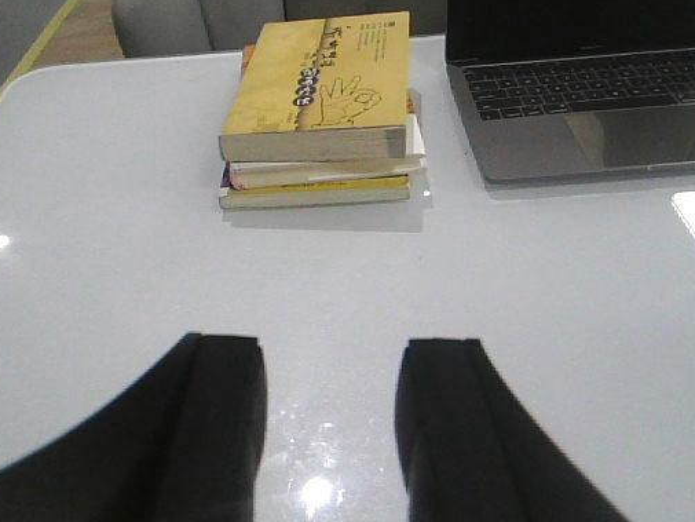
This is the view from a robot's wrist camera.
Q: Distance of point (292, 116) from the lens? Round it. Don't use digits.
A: twenty-one inches
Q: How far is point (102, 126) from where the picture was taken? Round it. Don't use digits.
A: twenty-six inches
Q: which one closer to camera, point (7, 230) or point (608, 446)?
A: point (608, 446)
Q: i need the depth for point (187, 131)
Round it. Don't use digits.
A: twenty-five inches
